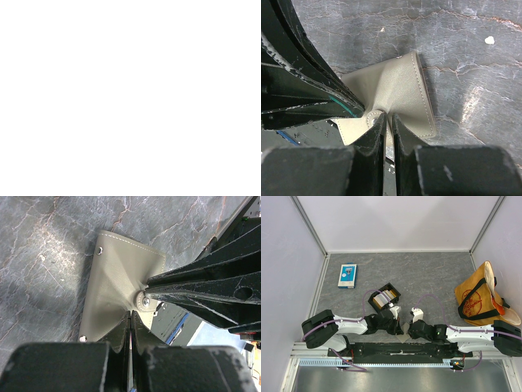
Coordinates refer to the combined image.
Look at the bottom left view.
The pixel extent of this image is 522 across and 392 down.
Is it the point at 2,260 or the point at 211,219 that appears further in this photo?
the point at 211,219

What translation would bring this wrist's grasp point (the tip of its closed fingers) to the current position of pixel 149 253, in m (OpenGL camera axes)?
(0.018, 0.058, -0.001)

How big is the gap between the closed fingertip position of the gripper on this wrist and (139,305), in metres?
0.013

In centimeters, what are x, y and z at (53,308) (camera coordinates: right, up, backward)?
(-6.1, -1.1, -12.3)

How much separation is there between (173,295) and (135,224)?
7.8 centimetres

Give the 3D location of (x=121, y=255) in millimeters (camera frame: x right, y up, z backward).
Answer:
(-9, 32, -132)

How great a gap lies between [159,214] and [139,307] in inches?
4.05

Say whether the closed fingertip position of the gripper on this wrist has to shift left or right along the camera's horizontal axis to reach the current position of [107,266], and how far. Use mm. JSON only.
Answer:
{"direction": "left", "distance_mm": 18}

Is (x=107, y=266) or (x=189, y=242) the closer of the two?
(x=107, y=266)

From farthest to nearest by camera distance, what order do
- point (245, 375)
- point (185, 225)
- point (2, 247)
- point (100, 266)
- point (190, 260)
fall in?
1. point (190, 260)
2. point (185, 225)
3. point (100, 266)
4. point (2, 247)
5. point (245, 375)

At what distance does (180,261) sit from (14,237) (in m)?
0.183

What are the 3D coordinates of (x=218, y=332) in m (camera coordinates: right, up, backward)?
(0.199, -0.088, -0.370)

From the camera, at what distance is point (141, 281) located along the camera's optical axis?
0.496 feet

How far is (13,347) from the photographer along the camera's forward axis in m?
0.111

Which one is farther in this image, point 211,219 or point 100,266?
point 211,219

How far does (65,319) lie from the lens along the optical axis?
0.131m

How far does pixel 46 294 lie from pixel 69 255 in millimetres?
33

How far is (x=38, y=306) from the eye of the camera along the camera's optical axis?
115 mm

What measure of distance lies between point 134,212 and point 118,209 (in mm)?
19

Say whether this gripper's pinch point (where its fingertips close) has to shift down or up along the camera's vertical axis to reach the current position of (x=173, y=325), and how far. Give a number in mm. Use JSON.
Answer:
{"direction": "down", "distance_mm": 27}

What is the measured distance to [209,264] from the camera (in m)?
0.114

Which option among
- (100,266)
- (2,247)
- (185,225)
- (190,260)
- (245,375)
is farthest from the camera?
(190,260)

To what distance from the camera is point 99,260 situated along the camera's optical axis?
4.87 inches

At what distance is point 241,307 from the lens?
0.124m

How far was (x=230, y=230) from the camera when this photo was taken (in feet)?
0.923

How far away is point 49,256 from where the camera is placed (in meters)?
0.113

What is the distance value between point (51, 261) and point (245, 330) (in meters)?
0.157
